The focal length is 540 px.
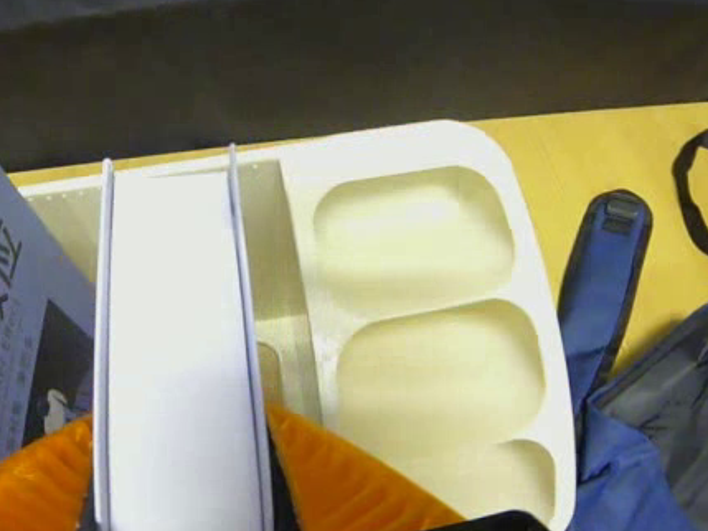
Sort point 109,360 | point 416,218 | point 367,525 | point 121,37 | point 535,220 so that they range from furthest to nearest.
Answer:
point 535,220 → point 121,37 → point 416,218 → point 109,360 → point 367,525

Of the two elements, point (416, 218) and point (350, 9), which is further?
point (350, 9)

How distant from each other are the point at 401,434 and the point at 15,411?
6.01 inches

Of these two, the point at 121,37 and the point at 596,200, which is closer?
the point at 121,37

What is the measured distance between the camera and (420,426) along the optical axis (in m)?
0.216

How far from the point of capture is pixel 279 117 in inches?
17.78

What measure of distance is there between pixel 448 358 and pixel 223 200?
0.130 meters

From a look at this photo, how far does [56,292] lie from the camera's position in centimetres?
19.9

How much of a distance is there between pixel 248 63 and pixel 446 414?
0.332 meters

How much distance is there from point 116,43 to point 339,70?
186 mm

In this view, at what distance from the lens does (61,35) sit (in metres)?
0.320

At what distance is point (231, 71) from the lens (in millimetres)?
392

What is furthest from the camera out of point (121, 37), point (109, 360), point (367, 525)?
point (121, 37)

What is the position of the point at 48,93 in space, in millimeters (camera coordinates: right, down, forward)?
(-257, -168, 368)

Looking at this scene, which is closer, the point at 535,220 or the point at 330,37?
the point at 330,37

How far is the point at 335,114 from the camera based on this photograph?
46.0 centimetres

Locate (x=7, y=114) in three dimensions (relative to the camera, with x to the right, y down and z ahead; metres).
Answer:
(-0.310, -0.154, 0.378)

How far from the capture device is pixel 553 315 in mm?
214

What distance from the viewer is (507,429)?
0.211 m

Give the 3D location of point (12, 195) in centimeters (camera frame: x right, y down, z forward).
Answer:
(-12.7, -2.8, 16.3)

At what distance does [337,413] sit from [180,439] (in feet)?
0.366

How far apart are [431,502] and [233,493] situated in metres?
0.042

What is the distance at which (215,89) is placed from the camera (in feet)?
1.334
